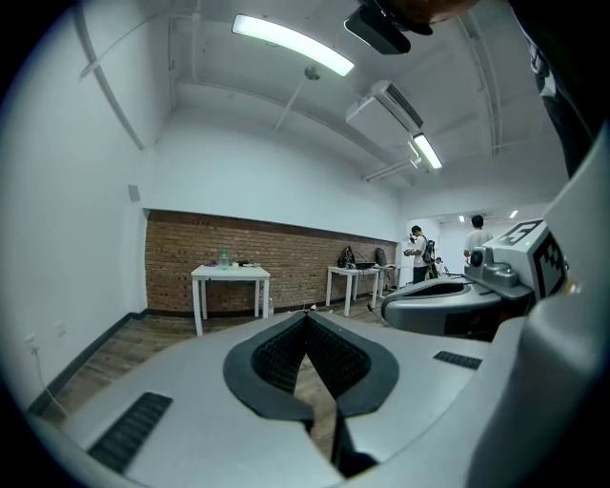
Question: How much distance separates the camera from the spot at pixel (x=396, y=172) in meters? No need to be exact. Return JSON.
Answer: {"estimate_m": 3.0}

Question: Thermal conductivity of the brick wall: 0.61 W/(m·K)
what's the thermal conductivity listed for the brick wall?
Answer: 0.61 W/(m·K)

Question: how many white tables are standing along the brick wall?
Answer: two

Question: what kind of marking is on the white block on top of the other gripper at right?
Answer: black and white square-patterned markers

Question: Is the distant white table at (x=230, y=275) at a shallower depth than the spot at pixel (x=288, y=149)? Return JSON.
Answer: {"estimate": true}

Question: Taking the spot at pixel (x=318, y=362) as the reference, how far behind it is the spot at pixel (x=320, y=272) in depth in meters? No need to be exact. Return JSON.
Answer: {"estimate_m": 2.5}

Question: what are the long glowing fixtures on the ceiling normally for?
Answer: lighting the room

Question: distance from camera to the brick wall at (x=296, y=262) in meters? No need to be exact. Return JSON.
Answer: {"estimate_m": 2.4}

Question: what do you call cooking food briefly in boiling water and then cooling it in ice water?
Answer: blanching

